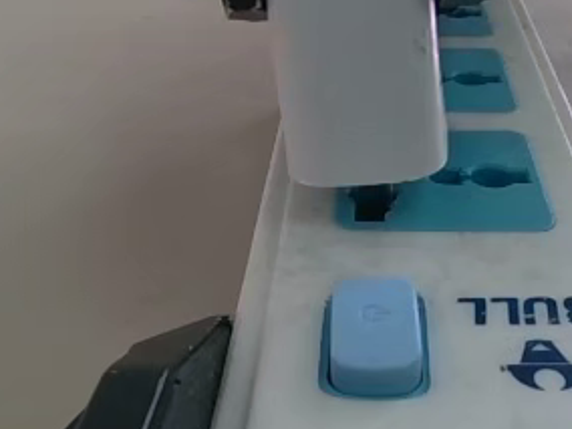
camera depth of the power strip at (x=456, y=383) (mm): 92
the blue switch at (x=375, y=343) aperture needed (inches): 0.5
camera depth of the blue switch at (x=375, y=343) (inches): 3.7
